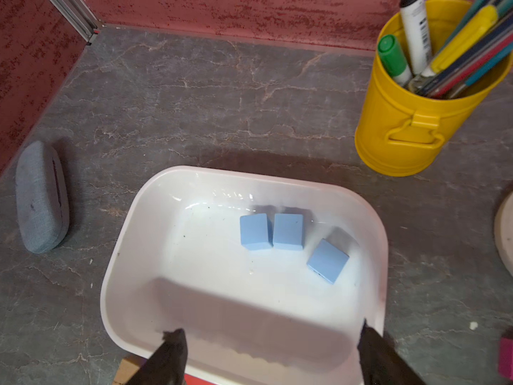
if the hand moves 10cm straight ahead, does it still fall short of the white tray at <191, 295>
yes

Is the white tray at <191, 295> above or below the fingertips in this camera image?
above

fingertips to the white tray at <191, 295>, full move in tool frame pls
89mm left, 112mm down and 136mm forward

